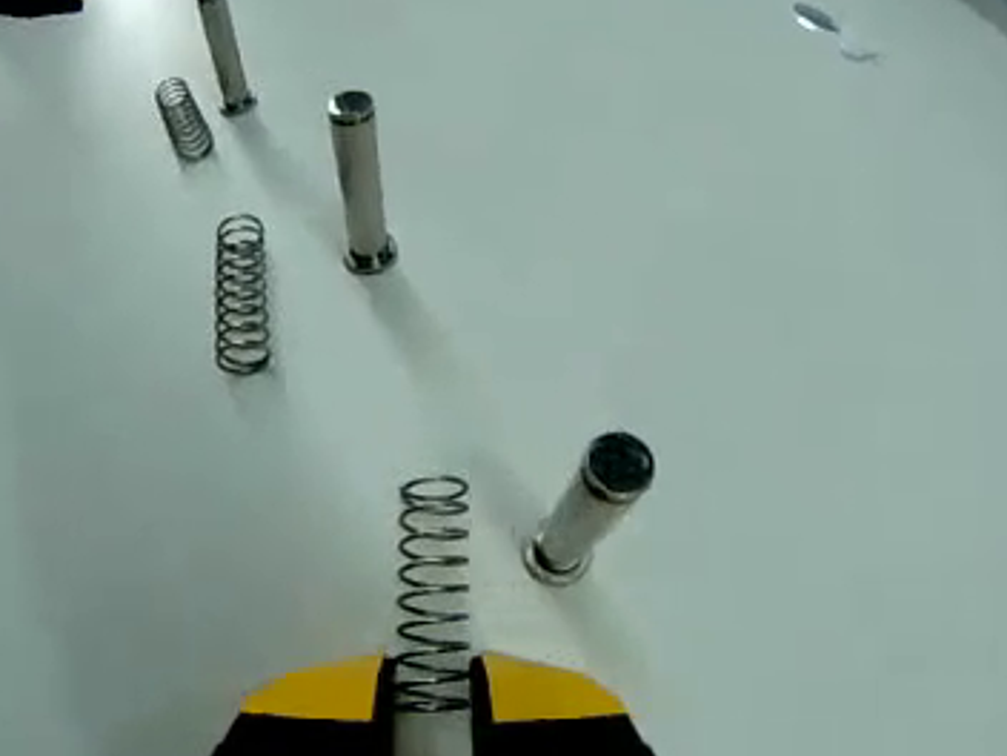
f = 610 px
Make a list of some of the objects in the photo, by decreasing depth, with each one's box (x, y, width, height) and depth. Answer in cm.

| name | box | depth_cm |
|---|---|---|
| metal pin | [329, 92, 69, 183] | 13.6 |
| metal pin | [524, 432, 131, 152] | 9.2 |

